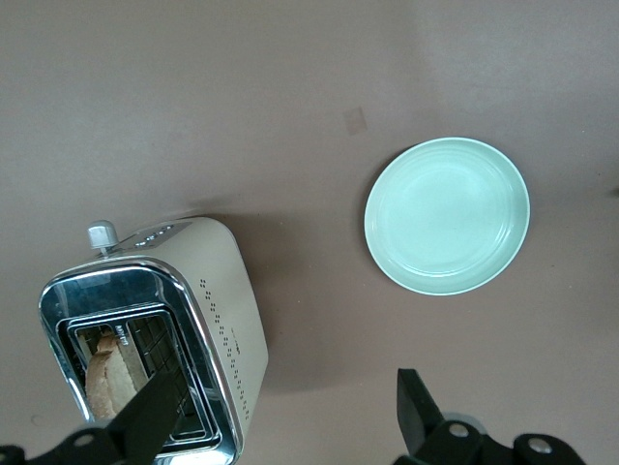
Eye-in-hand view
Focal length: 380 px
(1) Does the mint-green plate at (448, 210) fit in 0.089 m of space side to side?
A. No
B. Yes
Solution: A
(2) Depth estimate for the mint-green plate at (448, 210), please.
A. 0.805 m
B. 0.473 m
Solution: B
